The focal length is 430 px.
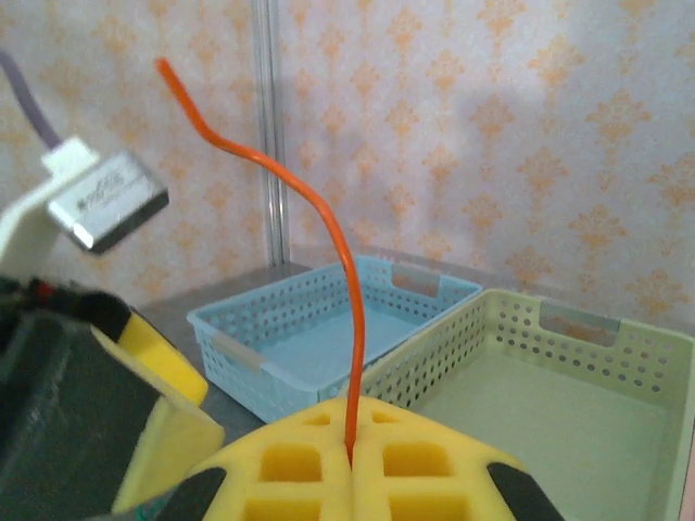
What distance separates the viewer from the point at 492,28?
520mm

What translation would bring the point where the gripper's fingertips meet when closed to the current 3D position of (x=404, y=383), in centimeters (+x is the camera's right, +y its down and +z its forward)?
(4.8, 8.2, 29.8)

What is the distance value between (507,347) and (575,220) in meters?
0.173

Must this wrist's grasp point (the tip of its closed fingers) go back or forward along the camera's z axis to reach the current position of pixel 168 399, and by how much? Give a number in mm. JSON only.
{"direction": "forward", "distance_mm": 42}

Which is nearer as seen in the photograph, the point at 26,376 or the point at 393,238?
the point at 26,376

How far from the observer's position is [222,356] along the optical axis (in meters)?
0.431

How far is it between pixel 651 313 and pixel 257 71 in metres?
0.716

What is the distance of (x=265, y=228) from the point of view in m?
0.867

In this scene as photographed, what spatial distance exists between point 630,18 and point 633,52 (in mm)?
33

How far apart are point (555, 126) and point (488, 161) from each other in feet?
0.302

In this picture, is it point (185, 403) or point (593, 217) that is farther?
point (593, 217)

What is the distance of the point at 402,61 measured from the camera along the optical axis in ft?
2.014

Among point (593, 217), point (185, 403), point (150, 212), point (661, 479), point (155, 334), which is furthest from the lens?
point (593, 217)

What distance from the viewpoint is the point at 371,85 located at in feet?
2.162

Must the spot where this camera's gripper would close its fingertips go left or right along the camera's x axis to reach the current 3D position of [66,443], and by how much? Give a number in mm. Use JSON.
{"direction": "left", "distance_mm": 83}

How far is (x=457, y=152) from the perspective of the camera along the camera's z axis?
23.19 inches

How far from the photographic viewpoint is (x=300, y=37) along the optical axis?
735 mm

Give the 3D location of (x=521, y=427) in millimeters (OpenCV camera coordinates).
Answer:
(161, 161, 399)

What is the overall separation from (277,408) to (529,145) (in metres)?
0.421

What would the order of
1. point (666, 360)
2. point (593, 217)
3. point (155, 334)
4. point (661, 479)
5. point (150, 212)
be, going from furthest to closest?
point (593, 217) > point (666, 360) > point (661, 479) > point (155, 334) > point (150, 212)

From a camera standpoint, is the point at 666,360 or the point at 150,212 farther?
the point at 666,360

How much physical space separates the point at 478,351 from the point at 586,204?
215 millimetres

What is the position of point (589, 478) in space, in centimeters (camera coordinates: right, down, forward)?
(19.2, 17.9, 34.1)

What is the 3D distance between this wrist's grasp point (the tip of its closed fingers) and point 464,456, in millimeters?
33

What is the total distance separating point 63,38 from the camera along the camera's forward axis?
0.559 m

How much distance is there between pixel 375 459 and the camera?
2.61 inches

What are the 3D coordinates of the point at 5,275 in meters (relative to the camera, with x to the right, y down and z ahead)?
(-0.137, 0.007, 0.167)
